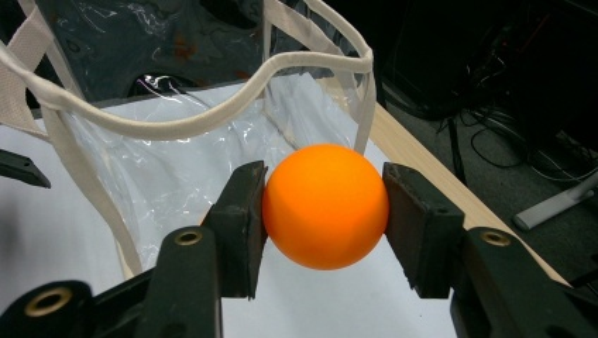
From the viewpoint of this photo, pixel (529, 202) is 1310 millimetres away.
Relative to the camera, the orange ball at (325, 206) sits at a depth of 81 millimetres.
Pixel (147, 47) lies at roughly 355 millimetres from the camera.
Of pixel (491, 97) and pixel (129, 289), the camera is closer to pixel (129, 289).
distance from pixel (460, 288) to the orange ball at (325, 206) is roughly 36 millimetres
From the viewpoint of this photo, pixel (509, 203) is 1293 millimetres away.
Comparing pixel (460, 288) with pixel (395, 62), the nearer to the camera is pixel (460, 288).
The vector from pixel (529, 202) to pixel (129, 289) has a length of 1623 millimetres.
